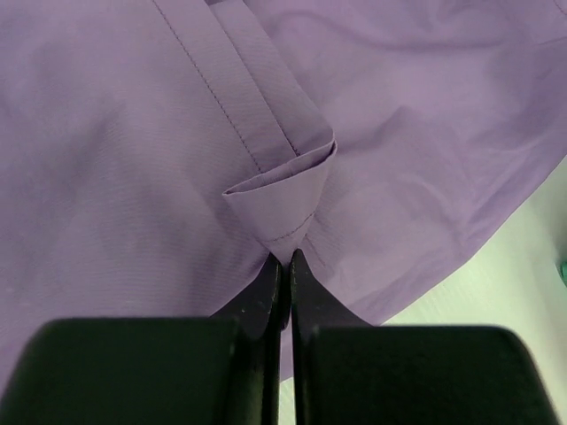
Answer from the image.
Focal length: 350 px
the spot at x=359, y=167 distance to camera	17.7 cm
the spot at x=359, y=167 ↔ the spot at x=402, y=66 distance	6.9 cm
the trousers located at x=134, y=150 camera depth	15.1 cm
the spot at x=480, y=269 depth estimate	23.4 cm
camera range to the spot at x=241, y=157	15.7 cm
